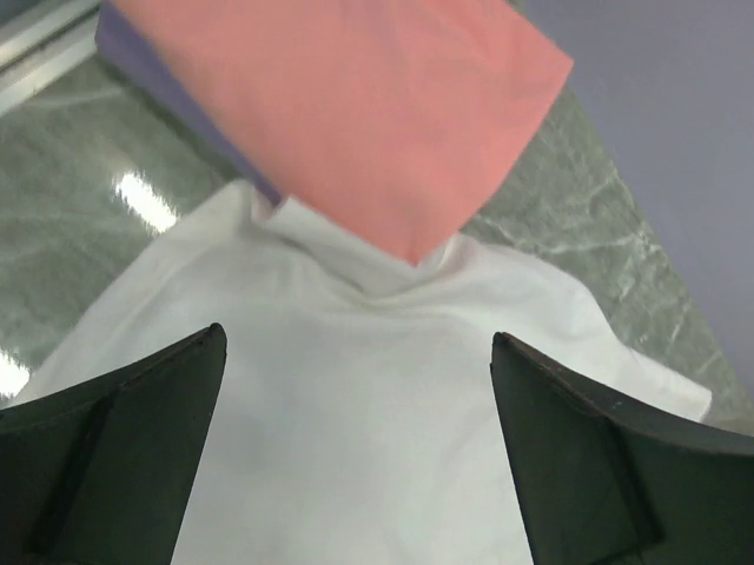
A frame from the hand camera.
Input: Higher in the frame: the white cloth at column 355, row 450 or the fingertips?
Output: In the frame, the fingertips appear higher than the white cloth at column 355, row 450.
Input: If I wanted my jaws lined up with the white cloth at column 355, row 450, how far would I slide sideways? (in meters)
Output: Maybe 0.010 meters left.
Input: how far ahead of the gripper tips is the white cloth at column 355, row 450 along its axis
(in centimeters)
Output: The white cloth at column 355, row 450: 4.6 centimeters.
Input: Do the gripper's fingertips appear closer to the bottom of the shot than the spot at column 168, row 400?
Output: No.
